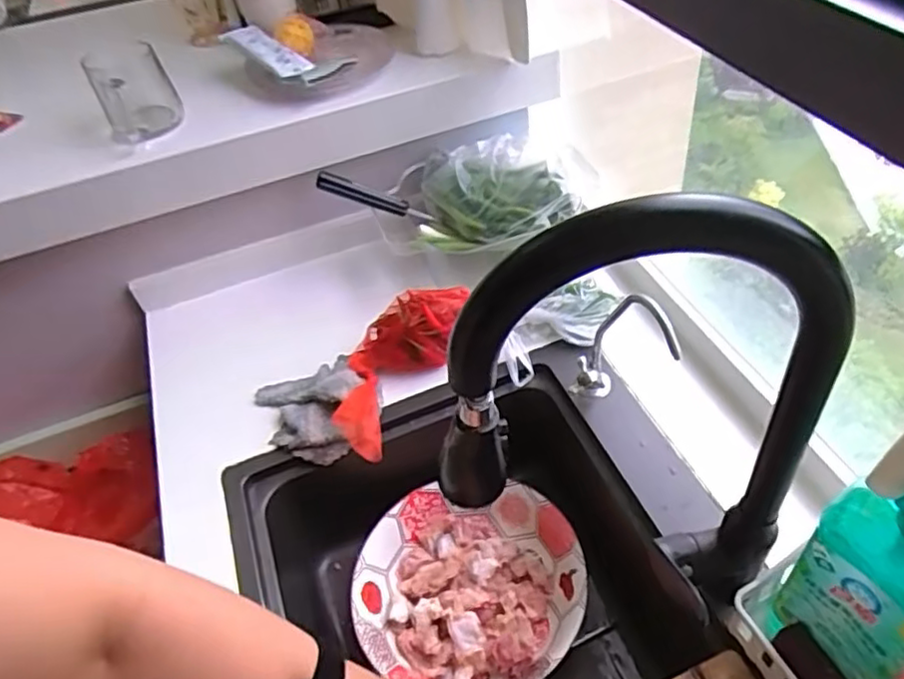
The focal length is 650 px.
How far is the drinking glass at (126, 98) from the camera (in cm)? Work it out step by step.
Endpoints: (109, 43), (152, 139)
Physical size: about 12.0 cm
Size in pixels = sqrt((152 - 109)^2 + (139 - 43)^2) = 105 px
Depth = focal length * physical size / size in pixels = 650 * 12.0 / 105 = 74.3 cm
